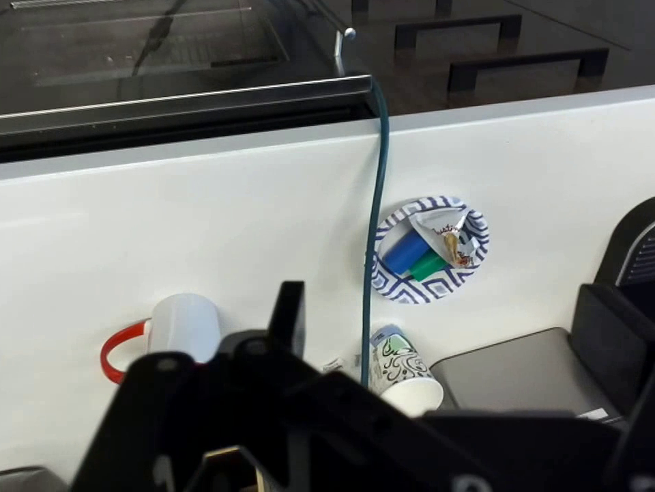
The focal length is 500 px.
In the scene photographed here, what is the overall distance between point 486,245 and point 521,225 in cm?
7.6

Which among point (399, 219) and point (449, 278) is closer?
point (399, 219)

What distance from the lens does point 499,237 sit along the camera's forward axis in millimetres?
627

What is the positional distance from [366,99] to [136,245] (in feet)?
0.946

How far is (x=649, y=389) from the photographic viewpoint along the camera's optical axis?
0.302 ft

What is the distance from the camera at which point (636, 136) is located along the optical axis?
578mm

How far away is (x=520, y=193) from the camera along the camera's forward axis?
593mm

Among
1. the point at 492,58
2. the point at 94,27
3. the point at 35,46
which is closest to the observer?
the point at 492,58

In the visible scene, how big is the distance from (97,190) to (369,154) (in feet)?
0.883

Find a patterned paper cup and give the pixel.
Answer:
(400, 363)

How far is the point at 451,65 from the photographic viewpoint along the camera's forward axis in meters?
0.613

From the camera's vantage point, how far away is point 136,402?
9.7 centimetres

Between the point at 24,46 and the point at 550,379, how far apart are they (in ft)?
2.921

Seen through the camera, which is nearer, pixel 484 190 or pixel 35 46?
pixel 484 190

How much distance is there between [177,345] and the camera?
51.0cm

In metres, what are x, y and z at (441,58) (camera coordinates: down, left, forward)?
(-0.278, -0.170, 0.740)

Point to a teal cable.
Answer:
(374, 225)

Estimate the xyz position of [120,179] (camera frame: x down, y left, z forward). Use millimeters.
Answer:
(-63, 197, 484)

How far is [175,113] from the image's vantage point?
50.6cm
